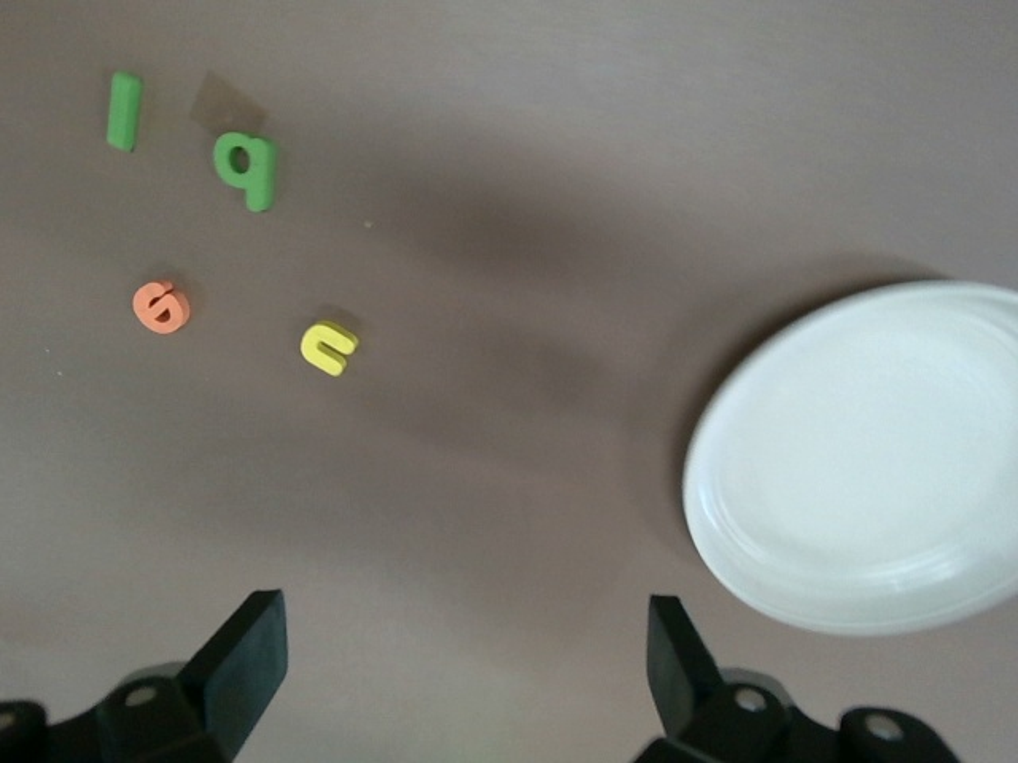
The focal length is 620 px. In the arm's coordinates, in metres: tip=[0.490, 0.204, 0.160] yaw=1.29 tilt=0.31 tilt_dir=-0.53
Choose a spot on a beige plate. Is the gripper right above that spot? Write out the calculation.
Beige plate: pixel (869, 463)
Where the gripper would land: (512, 371)
Offset right in the picture ≈ 0.185 m
Offset up in the picture ≈ -0.047 m
Picture right, in the arm's axes = (cos(yaw), sin(yaw)) = (cos(1.29), sin(1.29)) = (0.277, 0.961)
Picture up, in the arm's axes = (-sin(yaw), cos(yaw)) = (-0.961, 0.277)
Move = offset right × picture right + offset up × picture up = 0.185 × (0.277, 0.961) + (-0.047) × (-0.961, 0.277) = (0.096, 0.165) m
New position = tip + move = (0.490, 0.204) + (0.096, 0.165) = (0.586, 0.369) m
Distance to move = √(0.096² + 0.165²) = 0.191 m
Lined up (within 0.02 m)? 0.191 ≥ 0.02, so no
